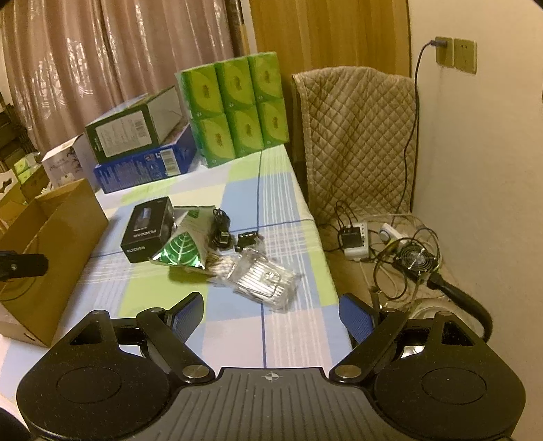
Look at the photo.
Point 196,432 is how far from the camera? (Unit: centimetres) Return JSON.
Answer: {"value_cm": 3.5}
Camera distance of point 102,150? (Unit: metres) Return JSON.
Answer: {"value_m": 0.577}
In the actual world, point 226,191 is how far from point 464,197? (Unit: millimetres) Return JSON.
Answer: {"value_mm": 647}
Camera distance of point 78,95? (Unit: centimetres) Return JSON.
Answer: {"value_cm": 125.4}
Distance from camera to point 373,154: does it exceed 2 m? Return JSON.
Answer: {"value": false}
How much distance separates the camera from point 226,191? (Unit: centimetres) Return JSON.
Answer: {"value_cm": 55.2}
